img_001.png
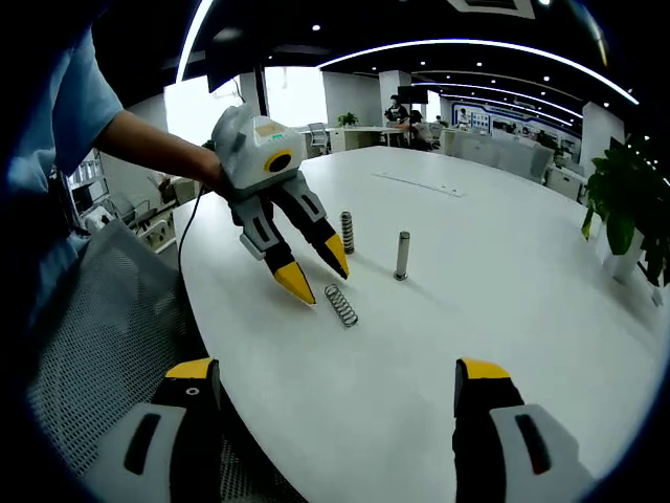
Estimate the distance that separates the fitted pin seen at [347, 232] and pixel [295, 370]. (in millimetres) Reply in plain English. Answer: They're about 184 millimeters apart.
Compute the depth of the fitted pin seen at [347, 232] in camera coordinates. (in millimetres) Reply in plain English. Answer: 290 millimeters or so.
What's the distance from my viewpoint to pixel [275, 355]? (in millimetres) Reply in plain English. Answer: It's 183 millimeters away.
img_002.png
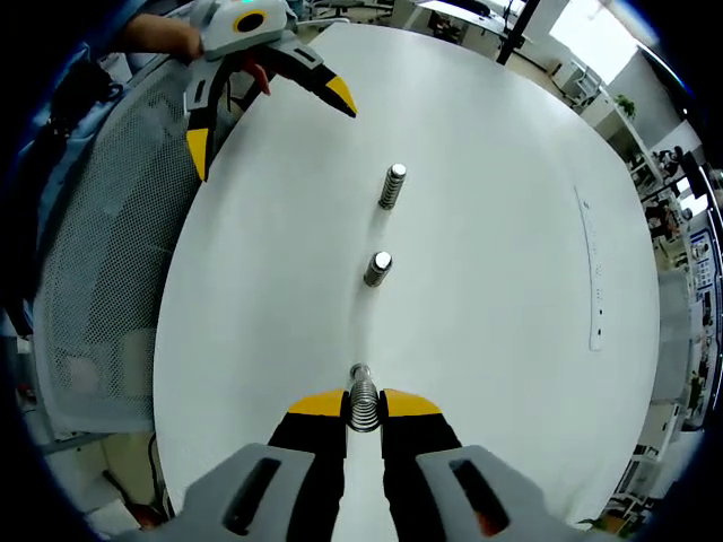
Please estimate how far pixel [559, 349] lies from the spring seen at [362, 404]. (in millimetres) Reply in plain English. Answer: Approximately 283 millimeters.
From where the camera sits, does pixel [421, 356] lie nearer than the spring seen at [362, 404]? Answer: No.
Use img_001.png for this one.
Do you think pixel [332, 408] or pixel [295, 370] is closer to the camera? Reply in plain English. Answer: Pixel [332, 408] is the nearer one.
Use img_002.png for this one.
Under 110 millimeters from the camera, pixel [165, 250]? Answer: No.
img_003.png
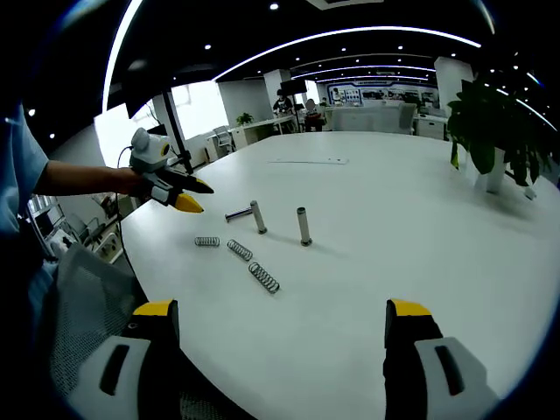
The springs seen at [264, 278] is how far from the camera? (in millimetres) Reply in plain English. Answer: Around 218 millimeters.
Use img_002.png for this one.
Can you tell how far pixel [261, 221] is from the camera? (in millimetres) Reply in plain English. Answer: 217 millimeters, roughly.
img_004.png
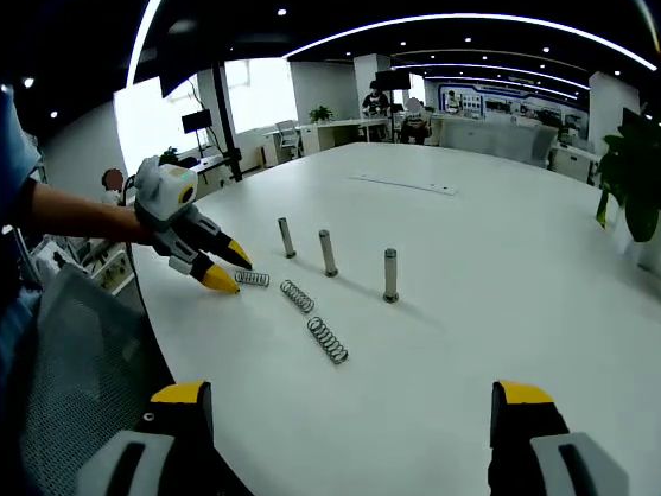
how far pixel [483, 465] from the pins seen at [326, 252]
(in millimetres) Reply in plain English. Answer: Approximately 262 millimeters.
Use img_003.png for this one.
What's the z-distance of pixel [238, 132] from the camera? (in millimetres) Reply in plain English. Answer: Maybe 3737 millimeters.
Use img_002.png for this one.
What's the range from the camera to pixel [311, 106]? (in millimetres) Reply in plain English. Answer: 256 millimeters or so.
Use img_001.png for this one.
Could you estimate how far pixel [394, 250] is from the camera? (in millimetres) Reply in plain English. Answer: 304 millimeters or so.
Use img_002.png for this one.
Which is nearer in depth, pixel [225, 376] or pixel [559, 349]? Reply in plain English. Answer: Pixel [225, 376], I think.
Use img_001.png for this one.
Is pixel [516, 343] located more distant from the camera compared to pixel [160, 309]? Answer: No.
